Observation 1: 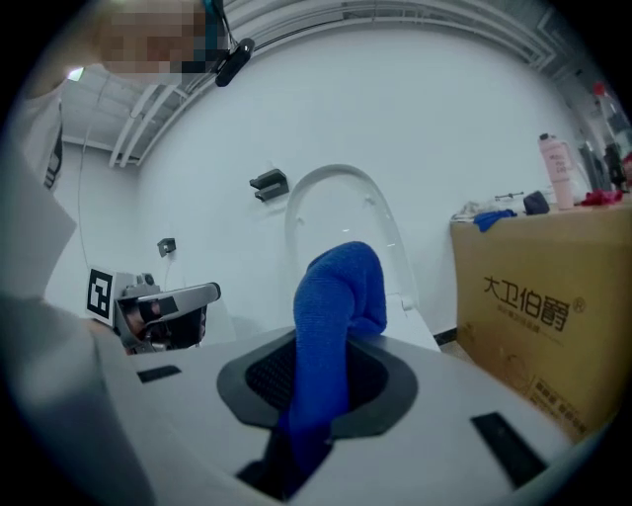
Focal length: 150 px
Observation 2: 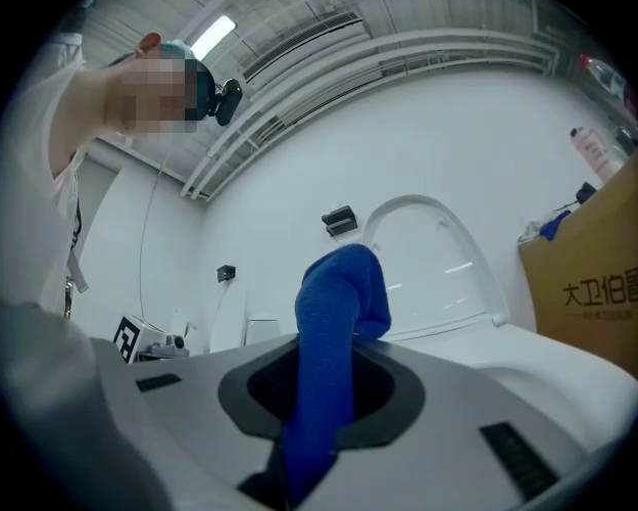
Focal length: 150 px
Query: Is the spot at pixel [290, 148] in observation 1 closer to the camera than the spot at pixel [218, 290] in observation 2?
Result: Yep
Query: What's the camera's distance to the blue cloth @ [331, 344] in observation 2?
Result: 7.5 centimeters
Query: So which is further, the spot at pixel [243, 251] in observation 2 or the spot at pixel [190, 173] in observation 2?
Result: The spot at pixel [190, 173] in observation 2
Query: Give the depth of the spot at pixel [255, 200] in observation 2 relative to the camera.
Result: 145.5 centimeters
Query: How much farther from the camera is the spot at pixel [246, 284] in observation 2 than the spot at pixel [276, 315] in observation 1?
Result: 38.9 centimeters
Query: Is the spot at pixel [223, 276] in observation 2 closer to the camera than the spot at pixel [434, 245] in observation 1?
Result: Nope
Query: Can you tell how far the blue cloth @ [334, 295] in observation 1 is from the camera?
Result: 9.4 centimeters
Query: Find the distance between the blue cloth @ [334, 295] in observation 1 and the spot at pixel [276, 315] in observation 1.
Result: 82.7 centimeters
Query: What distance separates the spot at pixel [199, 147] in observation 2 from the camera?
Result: 163.4 centimeters
